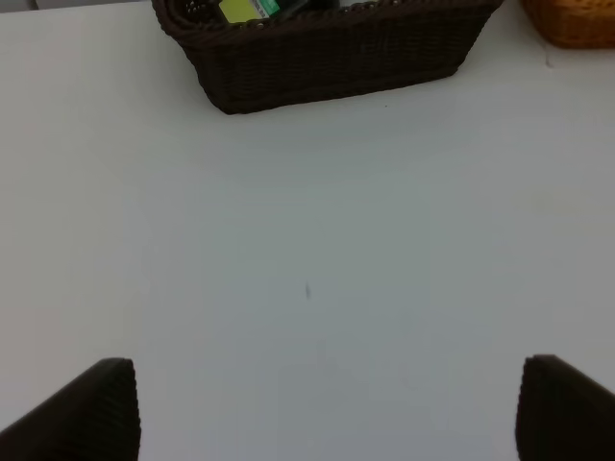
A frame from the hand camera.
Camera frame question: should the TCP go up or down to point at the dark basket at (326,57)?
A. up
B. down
A.

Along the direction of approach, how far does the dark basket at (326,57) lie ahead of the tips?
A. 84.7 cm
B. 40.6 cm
B.

